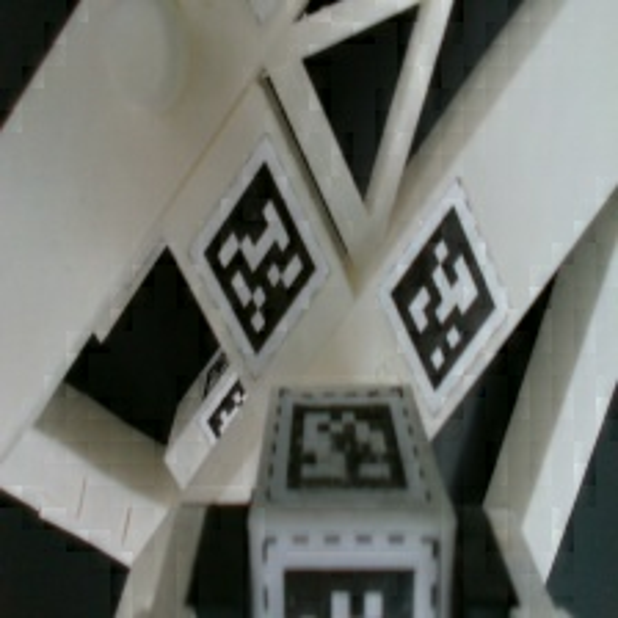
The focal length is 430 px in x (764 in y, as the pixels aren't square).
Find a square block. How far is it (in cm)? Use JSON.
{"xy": [351, 514], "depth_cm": 6.1}
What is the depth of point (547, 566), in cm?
20.3
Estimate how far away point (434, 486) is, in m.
0.066
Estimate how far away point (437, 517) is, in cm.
6.1
